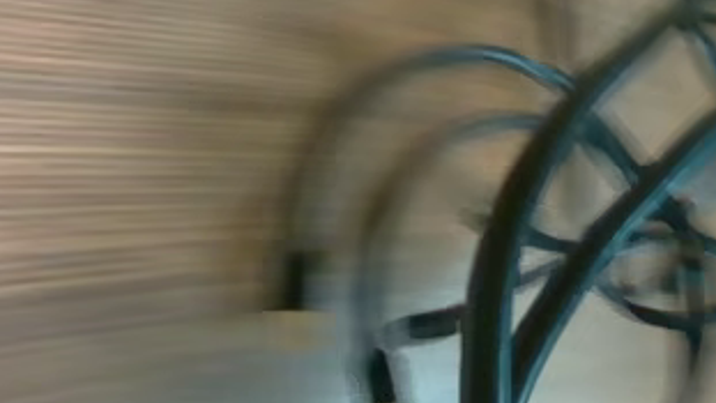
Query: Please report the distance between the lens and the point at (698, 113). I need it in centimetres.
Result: ~41.3 centimetres
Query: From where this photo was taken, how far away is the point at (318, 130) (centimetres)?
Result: ~26.1 centimetres
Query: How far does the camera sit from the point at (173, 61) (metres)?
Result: ~0.227 metres
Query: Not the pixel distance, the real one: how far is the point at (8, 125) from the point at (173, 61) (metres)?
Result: ~0.046 metres
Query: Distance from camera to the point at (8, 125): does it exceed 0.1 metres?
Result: yes
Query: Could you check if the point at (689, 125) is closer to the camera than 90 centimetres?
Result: yes
